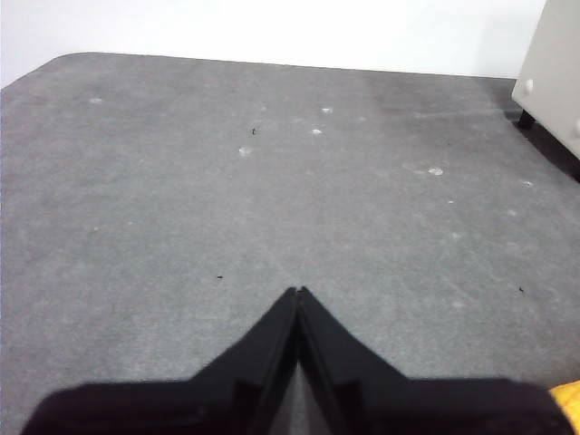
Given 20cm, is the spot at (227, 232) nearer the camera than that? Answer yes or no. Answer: No
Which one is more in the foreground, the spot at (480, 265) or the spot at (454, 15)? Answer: The spot at (480, 265)
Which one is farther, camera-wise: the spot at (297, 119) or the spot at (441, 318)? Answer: The spot at (297, 119)
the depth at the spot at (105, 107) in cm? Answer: 51.1cm
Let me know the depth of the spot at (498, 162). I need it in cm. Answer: 46.5cm
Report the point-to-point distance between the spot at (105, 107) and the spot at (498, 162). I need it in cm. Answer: 47.2cm
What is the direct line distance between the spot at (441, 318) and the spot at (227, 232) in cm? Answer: 17.2cm
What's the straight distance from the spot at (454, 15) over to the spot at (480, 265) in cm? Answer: 52.1cm
